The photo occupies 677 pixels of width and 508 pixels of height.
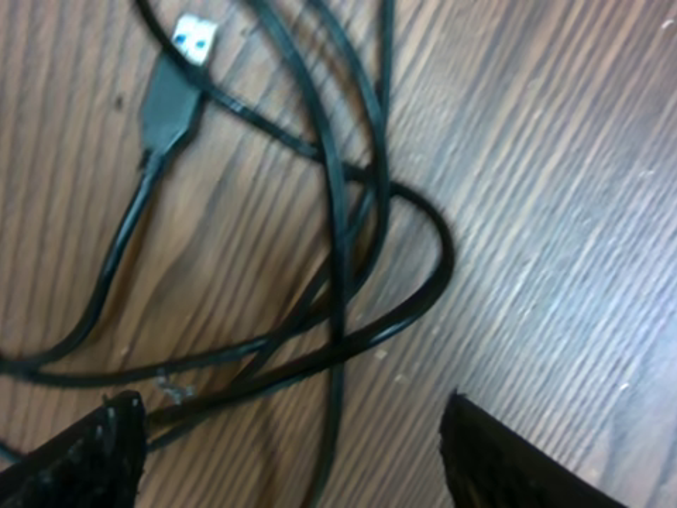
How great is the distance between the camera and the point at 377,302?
0.497ft

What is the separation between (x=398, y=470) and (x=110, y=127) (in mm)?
151

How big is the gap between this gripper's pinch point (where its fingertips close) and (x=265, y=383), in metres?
0.062

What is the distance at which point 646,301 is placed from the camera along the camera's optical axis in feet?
0.502

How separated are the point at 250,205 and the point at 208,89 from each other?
3.7cm

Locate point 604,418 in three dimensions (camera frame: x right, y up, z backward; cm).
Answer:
(8.8, -5.5, -16.0)

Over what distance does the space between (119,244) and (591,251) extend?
0.151 metres

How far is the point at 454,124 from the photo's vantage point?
143 mm

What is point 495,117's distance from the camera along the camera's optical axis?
0.142m

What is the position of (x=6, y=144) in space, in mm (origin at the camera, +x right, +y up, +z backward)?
(-109, 36, -140)

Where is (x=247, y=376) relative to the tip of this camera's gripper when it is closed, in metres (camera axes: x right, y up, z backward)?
(-0.022, -0.008, -0.060)

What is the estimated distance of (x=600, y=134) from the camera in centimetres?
14.4

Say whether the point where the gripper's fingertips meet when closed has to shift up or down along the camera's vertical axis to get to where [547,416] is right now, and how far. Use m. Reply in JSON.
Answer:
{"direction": "down", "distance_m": 0.021}

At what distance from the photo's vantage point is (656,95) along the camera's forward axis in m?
0.142

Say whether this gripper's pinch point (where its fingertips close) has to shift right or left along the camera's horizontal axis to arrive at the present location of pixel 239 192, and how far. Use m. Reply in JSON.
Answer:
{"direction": "left", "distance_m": 0.023}

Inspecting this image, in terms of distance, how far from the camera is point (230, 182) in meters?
0.144

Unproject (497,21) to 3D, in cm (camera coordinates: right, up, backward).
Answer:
(4.6, 6.8, -13.8)

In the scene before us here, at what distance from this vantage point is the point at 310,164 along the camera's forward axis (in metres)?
0.143

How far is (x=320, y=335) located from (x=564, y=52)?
0.113 m

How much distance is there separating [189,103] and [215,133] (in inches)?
0.47

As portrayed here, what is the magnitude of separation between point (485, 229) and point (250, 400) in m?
0.096

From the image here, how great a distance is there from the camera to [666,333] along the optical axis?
0.155m
